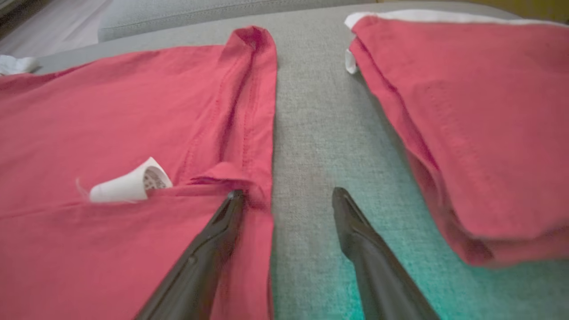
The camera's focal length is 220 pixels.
Estimate the distance between the camera and the spot at pixel x=340, y=294.
A. 8.5 cm B. 14.6 cm
A.

Say the depth of the garment located at x=111, y=110.
A. 7.1 cm B. 3.4 cm C. 32.0 cm D. 15.1 cm
D.

I want to know how far the spot at pixel x=436, y=42 is from the camera.
A. 11.1 cm B. 16.3 cm
A.

Checking: how far is the spot at pixel x=456, y=35 from my camera right now?
A. 24.0 cm B. 51.0 cm C. 5.3 cm D. 11.3 cm
D.

If I drew a straight line from the garment located at x=111, y=110 to the spot at pixel x=214, y=98, how long would it be?
A. 3.7 cm B. 7.6 cm C. 1.8 cm
B.

Is the spot at pixel x=47, y=82 less than 40 cm from the camera?
A. No B. Yes
B.

Determine whether the spot at pixel x=214, y=98 or the spot at pixel x=342, y=135 is closer to the camera.
A. the spot at pixel x=342, y=135 B. the spot at pixel x=214, y=98
A.

Work out how far the spot at pixel x=486, y=304 is from the camera's viewpoint.
A. 13.6 cm B. 7.8 cm C. 40.6 cm D. 23.5 cm
B.

